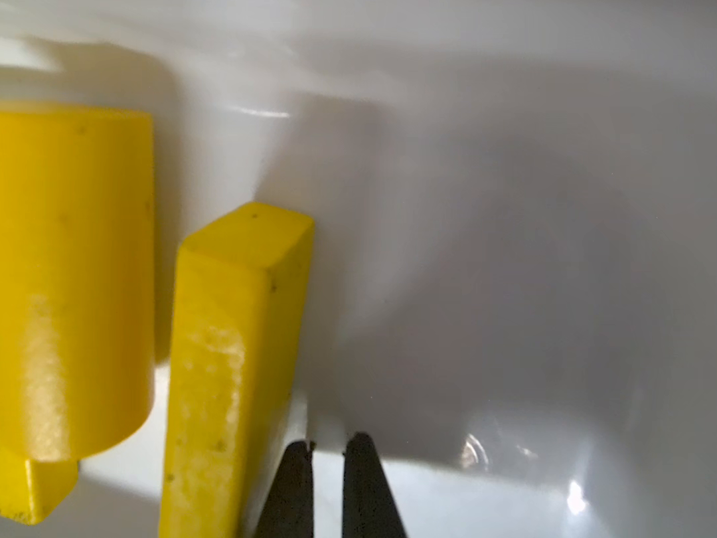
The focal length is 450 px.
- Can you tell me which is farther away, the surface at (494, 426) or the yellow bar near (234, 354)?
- The surface at (494, 426).
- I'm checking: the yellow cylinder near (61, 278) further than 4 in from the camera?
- No.
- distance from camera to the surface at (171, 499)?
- Around 7.8 cm.
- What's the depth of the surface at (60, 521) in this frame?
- Around 12.8 cm.
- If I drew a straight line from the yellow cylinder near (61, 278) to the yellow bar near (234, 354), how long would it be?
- Around 3.2 cm.
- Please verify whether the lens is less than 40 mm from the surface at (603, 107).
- No.
